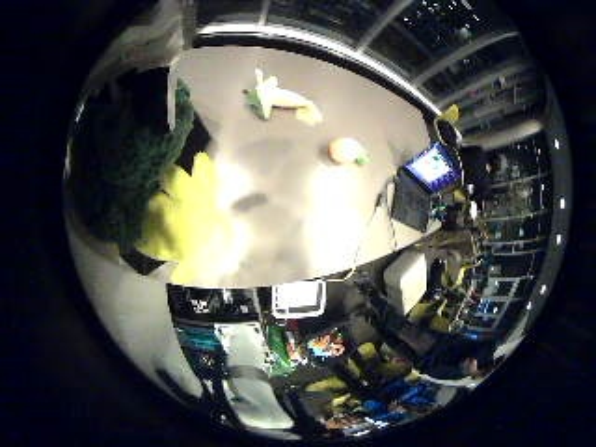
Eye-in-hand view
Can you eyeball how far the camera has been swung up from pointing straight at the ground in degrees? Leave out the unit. 16
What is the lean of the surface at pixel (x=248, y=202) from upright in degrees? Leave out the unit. 90
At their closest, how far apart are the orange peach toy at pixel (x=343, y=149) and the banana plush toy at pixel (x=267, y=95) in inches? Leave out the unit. 4.0
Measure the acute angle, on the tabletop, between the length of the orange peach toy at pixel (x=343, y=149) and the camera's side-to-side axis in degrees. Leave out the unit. 9
